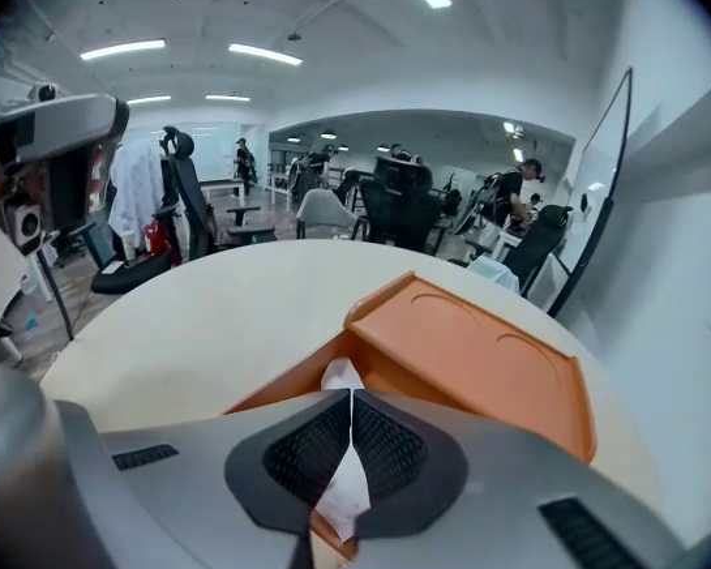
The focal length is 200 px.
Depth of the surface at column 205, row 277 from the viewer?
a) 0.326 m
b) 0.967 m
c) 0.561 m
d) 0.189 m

a

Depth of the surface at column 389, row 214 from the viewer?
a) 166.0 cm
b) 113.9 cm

b

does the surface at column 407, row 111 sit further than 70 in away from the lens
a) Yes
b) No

a

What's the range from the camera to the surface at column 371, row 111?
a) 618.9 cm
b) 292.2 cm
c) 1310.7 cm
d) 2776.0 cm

b

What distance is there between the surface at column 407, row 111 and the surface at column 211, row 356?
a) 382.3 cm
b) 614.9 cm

a

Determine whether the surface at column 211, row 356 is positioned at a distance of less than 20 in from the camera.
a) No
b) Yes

b

